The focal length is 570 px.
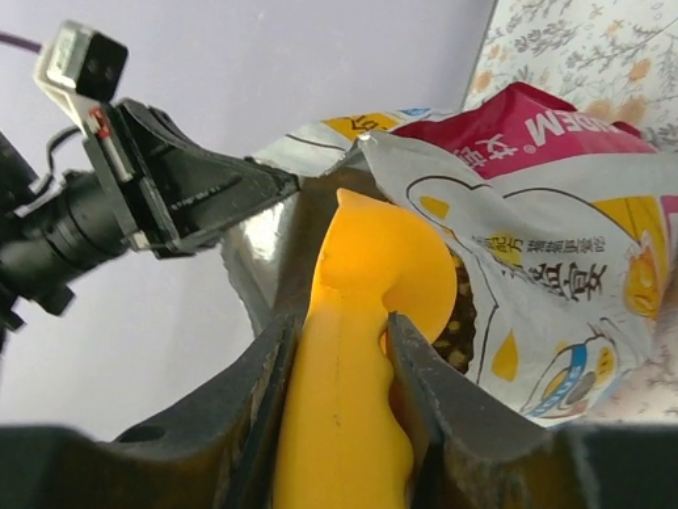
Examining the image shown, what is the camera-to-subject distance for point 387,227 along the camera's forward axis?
0.18m

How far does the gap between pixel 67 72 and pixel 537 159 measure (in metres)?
0.29

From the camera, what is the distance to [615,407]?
0.43 m

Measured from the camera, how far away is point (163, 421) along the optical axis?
8.0 centimetres

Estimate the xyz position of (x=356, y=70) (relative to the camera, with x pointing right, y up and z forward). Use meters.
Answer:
(0.024, 0.255, 0.785)

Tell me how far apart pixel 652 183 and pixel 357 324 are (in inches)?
11.99

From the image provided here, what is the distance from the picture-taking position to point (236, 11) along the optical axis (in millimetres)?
719

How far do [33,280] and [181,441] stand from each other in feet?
1.17

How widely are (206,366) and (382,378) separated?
0.73 meters

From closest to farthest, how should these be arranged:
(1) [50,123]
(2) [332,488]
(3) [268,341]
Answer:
(2) [332,488] → (3) [268,341] → (1) [50,123]

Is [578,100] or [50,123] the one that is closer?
[578,100]

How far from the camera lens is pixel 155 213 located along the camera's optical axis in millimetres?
346

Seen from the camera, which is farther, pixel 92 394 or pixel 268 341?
pixel 92 394

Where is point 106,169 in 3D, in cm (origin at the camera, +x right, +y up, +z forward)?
(-13.9, 5.1, 34.1)

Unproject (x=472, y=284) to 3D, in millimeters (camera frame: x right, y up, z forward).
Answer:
(55, -12, 232)

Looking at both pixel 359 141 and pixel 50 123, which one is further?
pixel 50 123

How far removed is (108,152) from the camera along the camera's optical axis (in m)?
0.34

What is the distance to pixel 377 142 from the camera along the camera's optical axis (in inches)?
10.83

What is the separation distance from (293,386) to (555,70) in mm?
585

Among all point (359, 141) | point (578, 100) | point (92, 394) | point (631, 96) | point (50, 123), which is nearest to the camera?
point (359, 141)

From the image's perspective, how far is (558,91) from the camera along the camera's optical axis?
1.918ft

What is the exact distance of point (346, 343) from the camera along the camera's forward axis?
0.12 metres

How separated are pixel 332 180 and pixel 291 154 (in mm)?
36
